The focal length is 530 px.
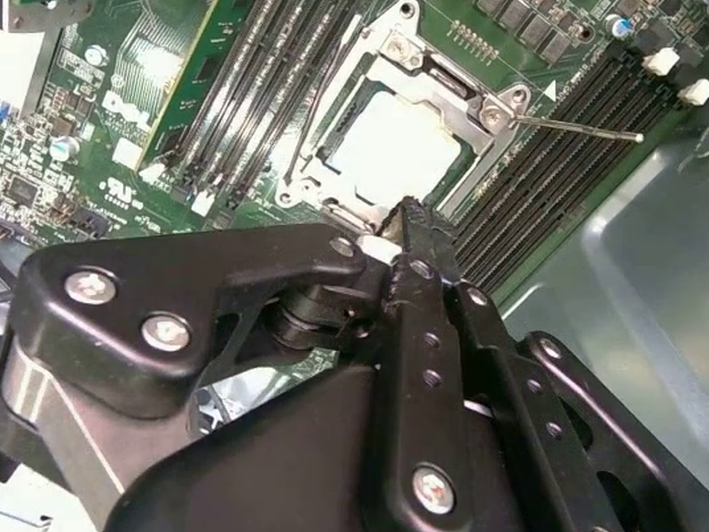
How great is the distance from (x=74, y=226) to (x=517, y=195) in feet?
0.68

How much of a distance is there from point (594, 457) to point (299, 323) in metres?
0.06

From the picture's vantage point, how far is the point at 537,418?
84 mm

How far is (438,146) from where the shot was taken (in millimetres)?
215

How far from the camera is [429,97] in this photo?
0.20 m

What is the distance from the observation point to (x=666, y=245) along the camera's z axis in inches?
7.56

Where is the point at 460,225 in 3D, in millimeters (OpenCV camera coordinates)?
(49, -19, 240)

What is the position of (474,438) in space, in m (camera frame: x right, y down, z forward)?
(0.019, 0.028, 0.084)

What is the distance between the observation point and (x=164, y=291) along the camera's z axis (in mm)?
77

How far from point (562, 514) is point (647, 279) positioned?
152mm

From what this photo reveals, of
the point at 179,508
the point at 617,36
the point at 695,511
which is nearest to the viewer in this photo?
the point at 179,508

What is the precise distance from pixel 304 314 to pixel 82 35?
0.17 metres

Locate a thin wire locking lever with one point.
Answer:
[580, 127]

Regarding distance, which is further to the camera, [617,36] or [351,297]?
[617,36]

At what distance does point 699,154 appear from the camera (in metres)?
0.20

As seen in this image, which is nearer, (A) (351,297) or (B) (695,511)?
(B) (695,511)

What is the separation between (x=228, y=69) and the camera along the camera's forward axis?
208mm

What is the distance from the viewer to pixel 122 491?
0.197ft
